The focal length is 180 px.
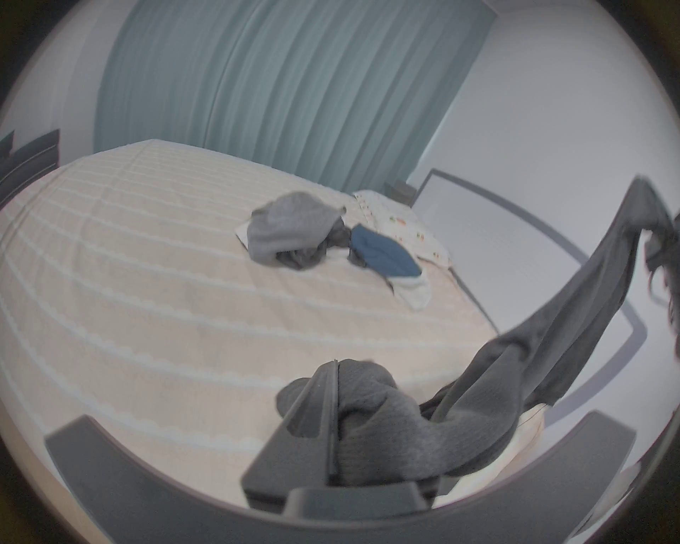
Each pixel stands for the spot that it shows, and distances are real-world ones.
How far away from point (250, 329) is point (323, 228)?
0.236 m

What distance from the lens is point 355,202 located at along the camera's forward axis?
1.119m

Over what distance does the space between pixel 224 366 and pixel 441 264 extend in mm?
909

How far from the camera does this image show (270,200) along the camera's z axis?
0.615 metres

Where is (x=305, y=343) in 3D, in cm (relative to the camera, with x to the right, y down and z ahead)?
(-5.3, 11.2, 27.2)

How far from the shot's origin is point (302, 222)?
1.162 feet

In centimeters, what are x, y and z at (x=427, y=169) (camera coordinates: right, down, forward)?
(69.4, -79.6, 124.0)

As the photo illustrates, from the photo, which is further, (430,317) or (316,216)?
(430,317)

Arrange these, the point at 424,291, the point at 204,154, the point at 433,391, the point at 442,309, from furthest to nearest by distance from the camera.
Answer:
1. the point at 204,154
2. the point at 442,309
3. the point at 424,291
4. the point at 433,391

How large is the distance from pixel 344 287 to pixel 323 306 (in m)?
0.090

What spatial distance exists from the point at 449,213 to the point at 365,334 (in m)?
0.948

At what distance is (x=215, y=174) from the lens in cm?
61.9

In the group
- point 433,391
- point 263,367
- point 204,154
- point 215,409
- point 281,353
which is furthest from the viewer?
point 204,154

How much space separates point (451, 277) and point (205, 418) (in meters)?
0.937

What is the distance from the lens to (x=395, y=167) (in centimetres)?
145.4

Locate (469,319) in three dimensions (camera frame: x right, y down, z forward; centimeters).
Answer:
(47.3, 17.6, 57.0)

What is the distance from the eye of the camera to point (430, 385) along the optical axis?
0.297m

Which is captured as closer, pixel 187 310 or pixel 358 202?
pixel 187 310

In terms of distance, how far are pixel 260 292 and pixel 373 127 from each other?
5.027 feet

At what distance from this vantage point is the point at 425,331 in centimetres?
42.2

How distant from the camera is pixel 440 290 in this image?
2.127 ft

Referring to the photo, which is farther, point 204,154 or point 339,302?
point 204,154

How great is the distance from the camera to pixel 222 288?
0.275m
